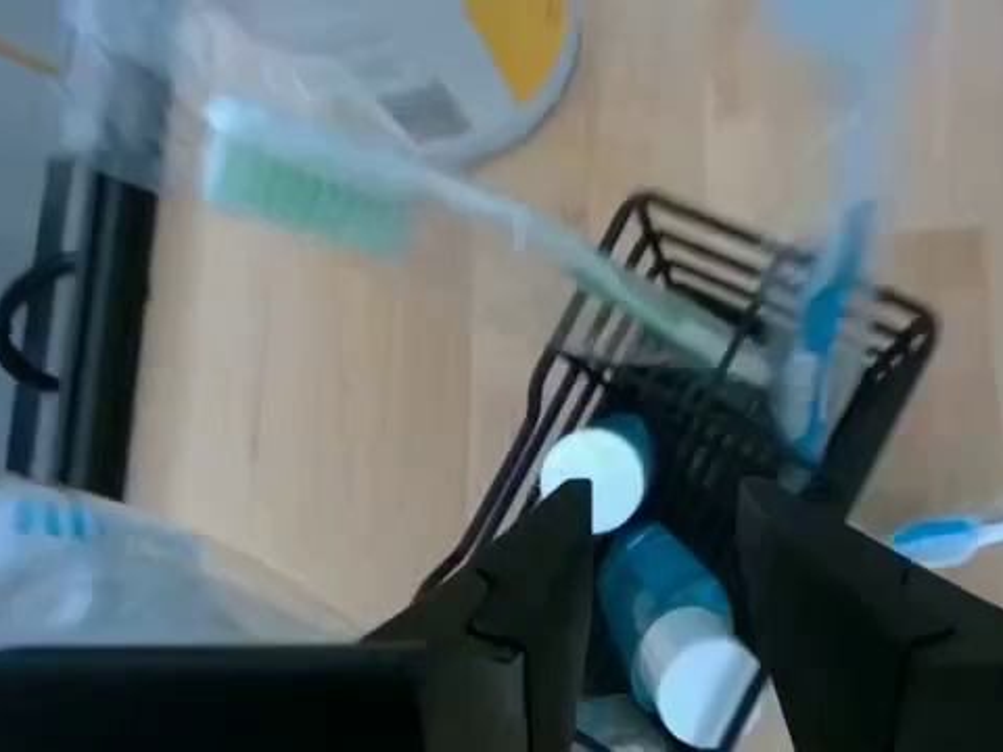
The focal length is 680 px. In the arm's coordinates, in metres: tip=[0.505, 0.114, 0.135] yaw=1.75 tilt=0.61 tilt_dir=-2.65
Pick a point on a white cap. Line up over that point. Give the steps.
White cap: pixel (698, 667)
Spot straight below the gripper: (708, 519)
Offset right in the image: about 0.001 m
Offset up in the image: about -0.032 m
Image right, in the arm's axes = (cos(yaw), sin(yaw)) = (cos(1.75), sin(1.75)) = (-0.178, 0.984)
Image up, in the arm's axes = (-sin(yaw), cos(yaw)) = (-0.984, -0.178)
Move = offset right * image right + offset up * image up = 0.001 * (-0.178, 0.984) + (-0.032) * (-0.984, -0.178) = (0.031, 0.007) m
Target = tip + move = (0.505, 0.114) + (0.031, 0.007) = (0.536, 0.121) m
Length of the move = sqrt(0.031^2 + 0.007^2) = 0.032 m
Lined up before moving (within 0.02 m)? 0.032 >= 0.02, so no
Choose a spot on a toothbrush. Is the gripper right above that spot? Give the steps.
Toothbrush: pixel (939, 542)
Spot straight below the gripper: (708, 519)
Offset right in the image: about 0.070 m
Offset up in the image: about -0.008 m
Image right, in the arm's axes = (cos(yaw), sin(yaw)) = (cos(1.75), sin(1.75)) = (-0.178, 0.984)
Image up, in the arm's axes = (-sin(yaw), cos(yaw)) = (-0.984, -0.178)
Move = offset right * image right + offset up * image up = 0.070 * (-0.178, 0.984) + (-0.008) * (-0.984, -0.178) = (-0.005, 0.070) m
Target = tip + move = (0.505, 0.114) + (-0.005, 0.070) = (0.500, 0.184) m
Length of the move = sqrt((-0.005)^2 + 0.070^2) = 0.070 m
Lined up (within 0.02 m)? 0.070 >= 0.02, so no
